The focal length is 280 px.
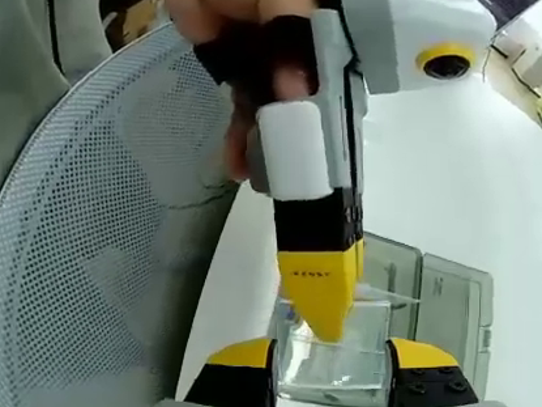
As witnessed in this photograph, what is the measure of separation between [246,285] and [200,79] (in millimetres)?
205

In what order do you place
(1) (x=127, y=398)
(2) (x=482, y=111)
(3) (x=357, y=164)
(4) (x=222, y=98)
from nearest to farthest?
1. (3) (x=357, y=164)
2. (1) (x=127, y=398)
3. (4) (x=222, y=98)
4. (2) (x=482, y=111)

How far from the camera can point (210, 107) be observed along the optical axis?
27.4 centimetres

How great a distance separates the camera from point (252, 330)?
23.7 centimetres

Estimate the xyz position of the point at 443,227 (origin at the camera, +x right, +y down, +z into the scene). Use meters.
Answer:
(0.229, 0.030, 0.316)

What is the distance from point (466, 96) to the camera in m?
0.498

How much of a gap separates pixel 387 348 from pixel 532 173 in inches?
26.22

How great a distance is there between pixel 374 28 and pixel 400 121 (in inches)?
14.45

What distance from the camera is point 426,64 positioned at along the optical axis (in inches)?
3.73

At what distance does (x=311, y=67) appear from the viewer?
3.12 inches

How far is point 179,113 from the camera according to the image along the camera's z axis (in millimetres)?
243

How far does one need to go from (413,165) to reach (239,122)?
0.312 m

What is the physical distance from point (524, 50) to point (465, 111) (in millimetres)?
4640

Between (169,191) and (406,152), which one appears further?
(406,152)

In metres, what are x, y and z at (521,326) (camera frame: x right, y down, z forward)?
(0.372, 0.188, 0.256)

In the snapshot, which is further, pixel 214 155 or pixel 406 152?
pixel 406 152

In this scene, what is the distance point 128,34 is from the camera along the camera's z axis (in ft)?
3.734

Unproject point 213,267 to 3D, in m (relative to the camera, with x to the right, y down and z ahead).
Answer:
(-0.057, 0.061, 0.259)

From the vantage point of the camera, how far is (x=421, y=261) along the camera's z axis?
0.241 m

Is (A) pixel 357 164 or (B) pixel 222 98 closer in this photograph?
(A) pixel 357 164

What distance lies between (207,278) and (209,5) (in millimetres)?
222

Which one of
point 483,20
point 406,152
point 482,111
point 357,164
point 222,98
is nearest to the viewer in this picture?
point 483,20

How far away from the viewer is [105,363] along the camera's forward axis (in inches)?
7.08
